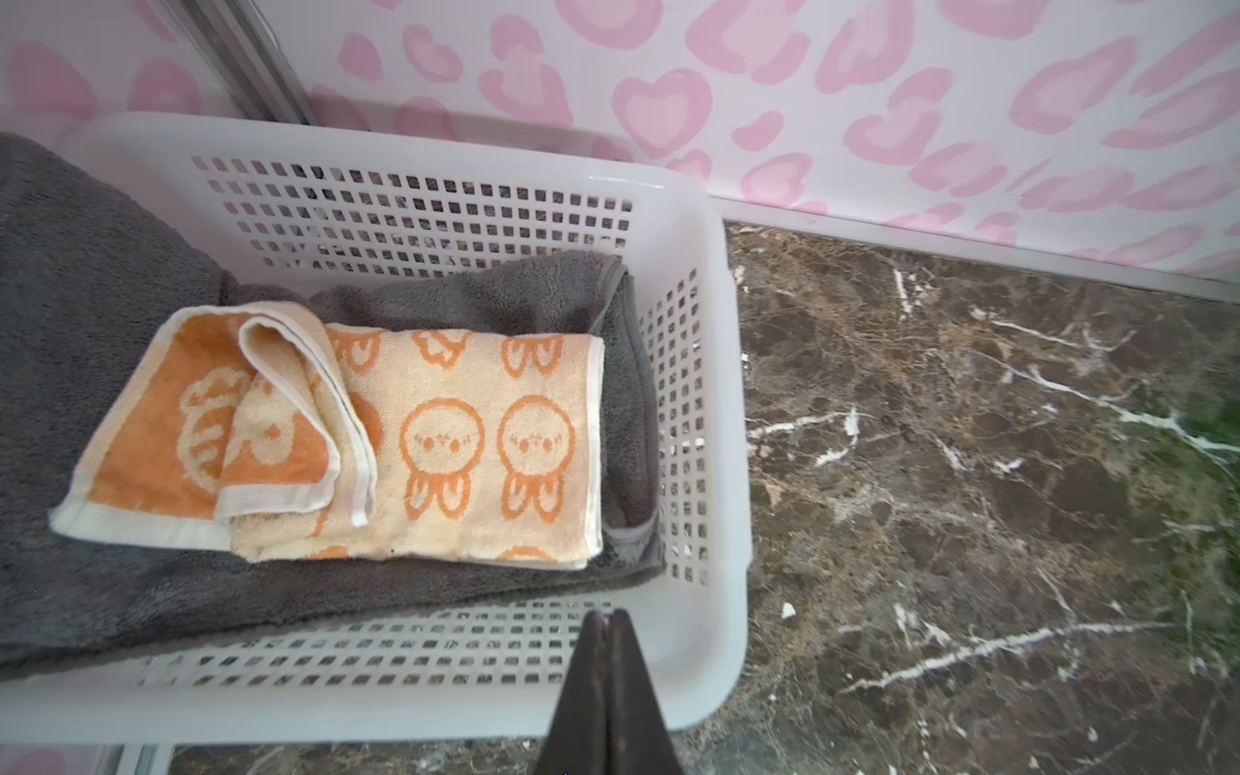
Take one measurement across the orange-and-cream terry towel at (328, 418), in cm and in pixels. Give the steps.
Real span: about 12.5 cm
Opposite edges: (325, 558), (331, 324)
Apparent span = sqrt((331 - 325)^2 + (558 - 324)^2) = 234 px
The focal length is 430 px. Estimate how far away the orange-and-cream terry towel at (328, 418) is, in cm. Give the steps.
Depth = focal length * real span / apparent span = 430 * 12.5 / 234 = 23.0 cm
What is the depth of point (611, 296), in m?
0.271
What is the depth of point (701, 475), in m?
0.225
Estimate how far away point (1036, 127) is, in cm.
31.5
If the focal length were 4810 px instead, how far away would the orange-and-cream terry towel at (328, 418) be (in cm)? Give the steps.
Depth = focal length * real span / apparent span = 4810 * 12.5 / 234 = 256.9 cm
